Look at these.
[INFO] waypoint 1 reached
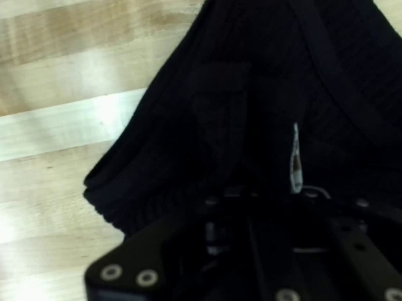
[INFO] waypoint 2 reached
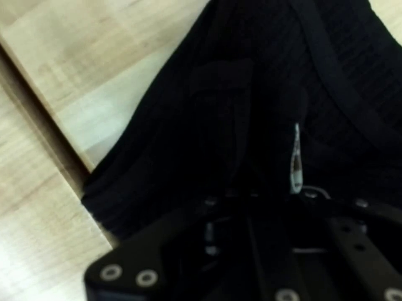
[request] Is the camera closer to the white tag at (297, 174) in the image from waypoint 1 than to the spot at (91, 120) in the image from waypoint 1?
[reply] Yes.
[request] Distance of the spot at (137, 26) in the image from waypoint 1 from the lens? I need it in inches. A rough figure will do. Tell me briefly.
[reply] About 7 inches from the camera.
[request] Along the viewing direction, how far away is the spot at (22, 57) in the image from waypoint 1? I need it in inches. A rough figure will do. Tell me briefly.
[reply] Depth: 7 inches.
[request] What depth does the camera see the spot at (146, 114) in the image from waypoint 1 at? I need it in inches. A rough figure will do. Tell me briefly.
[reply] 7 inches from the camera.
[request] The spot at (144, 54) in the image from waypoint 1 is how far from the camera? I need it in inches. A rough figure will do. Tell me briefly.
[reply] Estimated at 7 inches.
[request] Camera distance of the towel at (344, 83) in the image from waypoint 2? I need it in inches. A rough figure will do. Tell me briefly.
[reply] I'd estimate 7 inches.
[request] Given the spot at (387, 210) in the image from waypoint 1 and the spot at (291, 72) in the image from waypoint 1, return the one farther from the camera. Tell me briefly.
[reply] Looks like the spot at (291, 72) in the image from waypoint 1.
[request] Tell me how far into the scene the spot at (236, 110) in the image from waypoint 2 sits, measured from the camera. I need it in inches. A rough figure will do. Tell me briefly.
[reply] I'd estimate 5 inches.
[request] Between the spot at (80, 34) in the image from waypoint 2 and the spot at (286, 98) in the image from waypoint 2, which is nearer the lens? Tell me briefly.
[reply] It looks like the spot at (286, 98) in the image from waypoint 2 is nearer.
